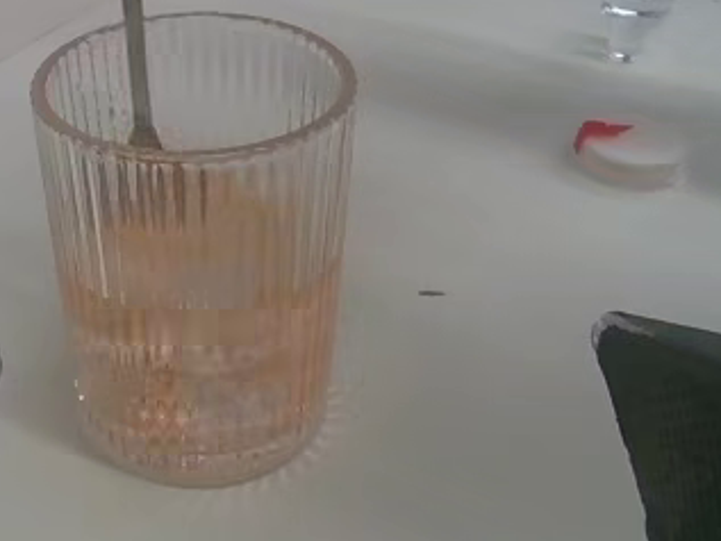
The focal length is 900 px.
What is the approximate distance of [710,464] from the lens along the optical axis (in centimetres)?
8.5

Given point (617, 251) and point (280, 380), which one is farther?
point (617, 251)

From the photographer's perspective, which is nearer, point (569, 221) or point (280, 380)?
point (280, 380)

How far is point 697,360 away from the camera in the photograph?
0.285ft

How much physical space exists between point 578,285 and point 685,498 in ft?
0.67

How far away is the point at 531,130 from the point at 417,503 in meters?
0.18

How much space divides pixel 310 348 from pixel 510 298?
94 mm

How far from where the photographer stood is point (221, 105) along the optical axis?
0.21 meters

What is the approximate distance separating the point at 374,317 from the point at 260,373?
8.0 cm

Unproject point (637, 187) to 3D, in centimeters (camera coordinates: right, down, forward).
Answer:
(9.6, -2.9, 33.3)

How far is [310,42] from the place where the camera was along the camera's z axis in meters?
0.21

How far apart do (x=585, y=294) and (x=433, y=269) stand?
0.05 metres

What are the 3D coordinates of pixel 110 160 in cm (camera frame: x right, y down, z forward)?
(-4.7, -2.1, 16.6)

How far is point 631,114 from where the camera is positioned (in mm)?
376

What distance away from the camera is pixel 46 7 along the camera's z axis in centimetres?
43.7

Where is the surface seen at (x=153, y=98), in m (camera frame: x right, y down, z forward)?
(-0.048, -0.040, 0.205)

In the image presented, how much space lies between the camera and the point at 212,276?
0.18m

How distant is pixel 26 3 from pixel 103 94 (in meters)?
0.29

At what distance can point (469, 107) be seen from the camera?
1.228ft

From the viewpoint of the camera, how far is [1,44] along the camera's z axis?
15.97 inches

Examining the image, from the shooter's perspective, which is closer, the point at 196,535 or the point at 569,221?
the point at 196,535
